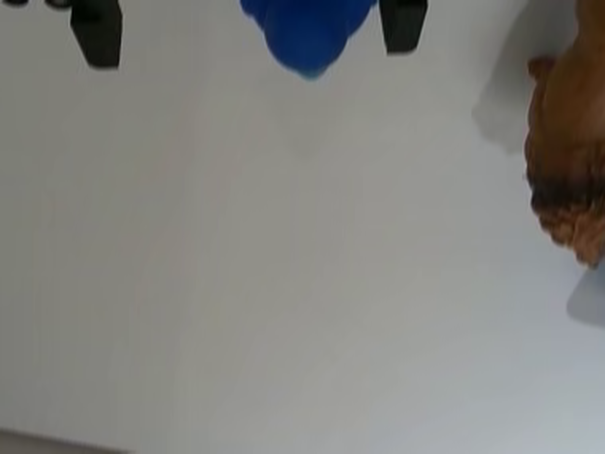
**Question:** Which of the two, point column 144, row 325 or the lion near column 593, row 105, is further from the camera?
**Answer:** point column 144, row 325

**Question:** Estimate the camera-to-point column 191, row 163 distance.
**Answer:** 27.4 centimetres

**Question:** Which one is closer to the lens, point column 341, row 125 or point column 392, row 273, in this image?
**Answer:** point column 341, row 125

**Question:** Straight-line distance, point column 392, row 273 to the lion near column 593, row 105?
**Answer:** 14.0 centimetres

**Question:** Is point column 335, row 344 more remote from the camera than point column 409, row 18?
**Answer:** yes

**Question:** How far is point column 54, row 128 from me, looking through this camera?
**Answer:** 26.5 centimetres

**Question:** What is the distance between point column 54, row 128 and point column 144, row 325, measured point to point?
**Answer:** 13.1 centimetres

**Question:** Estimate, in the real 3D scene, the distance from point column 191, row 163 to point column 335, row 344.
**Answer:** 13.6 centimetres

